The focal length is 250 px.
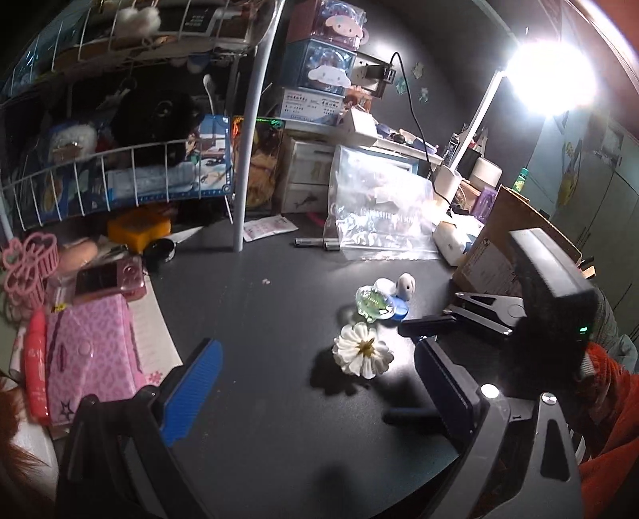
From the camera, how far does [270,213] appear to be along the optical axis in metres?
0.39

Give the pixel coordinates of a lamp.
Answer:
(550,75)

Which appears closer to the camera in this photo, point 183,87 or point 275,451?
point 275,451

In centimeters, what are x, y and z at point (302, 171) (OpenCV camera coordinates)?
(-2.6, -15.4, 36.2)

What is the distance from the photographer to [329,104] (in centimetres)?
31.5

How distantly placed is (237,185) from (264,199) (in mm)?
128

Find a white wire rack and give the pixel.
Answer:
(119, 167)

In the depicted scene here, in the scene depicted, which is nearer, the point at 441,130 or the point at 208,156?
the point at 208,156

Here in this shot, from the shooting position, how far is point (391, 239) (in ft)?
1.25

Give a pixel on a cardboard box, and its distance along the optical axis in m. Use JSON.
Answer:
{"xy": [503, 239], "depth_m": 0.271}

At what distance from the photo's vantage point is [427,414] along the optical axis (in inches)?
7.41

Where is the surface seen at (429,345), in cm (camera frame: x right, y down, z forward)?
(5.0, 3.4, 9.9)

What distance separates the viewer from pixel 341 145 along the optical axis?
0.32m

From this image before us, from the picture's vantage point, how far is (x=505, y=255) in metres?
0.27

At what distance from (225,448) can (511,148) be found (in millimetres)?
922

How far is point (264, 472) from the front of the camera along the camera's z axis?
0.422 feet

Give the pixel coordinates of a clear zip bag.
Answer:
(380, 211)

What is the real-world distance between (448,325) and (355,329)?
0.09 meters

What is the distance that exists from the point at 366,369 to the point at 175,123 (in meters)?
0.29

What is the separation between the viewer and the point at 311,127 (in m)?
0.33

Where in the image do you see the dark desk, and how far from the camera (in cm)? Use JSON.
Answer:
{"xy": [255, 319], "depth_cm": 23.3}

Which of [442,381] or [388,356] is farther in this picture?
[388,356]
